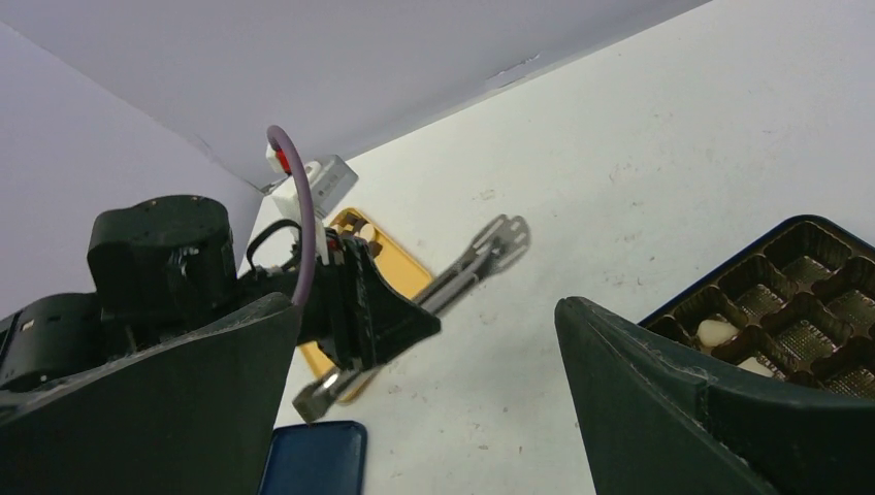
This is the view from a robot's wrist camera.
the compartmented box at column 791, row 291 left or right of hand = Right
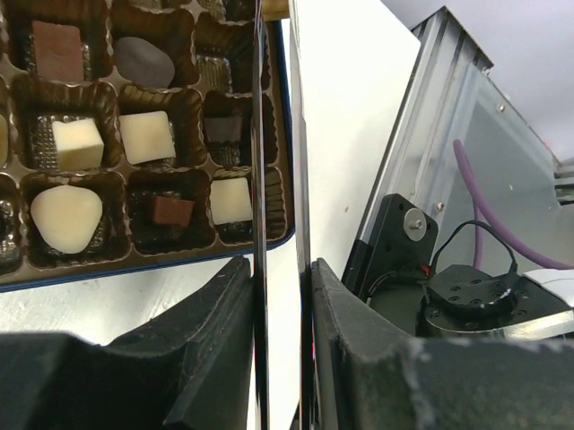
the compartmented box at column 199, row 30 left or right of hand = Left
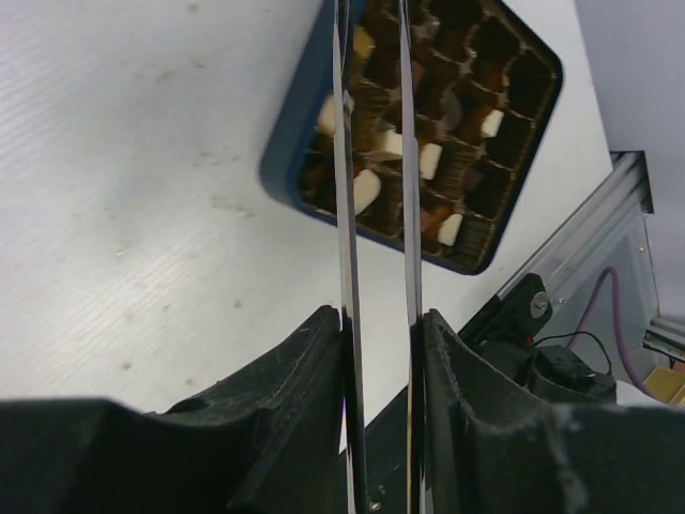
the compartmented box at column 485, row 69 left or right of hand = Right
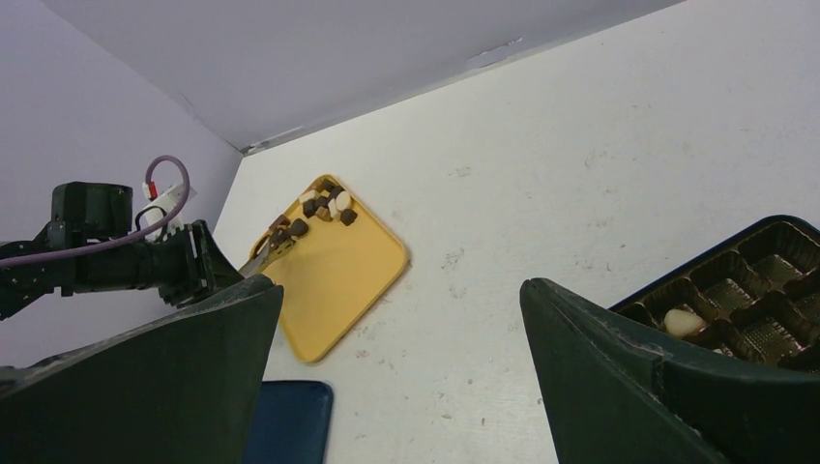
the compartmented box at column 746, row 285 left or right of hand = Right
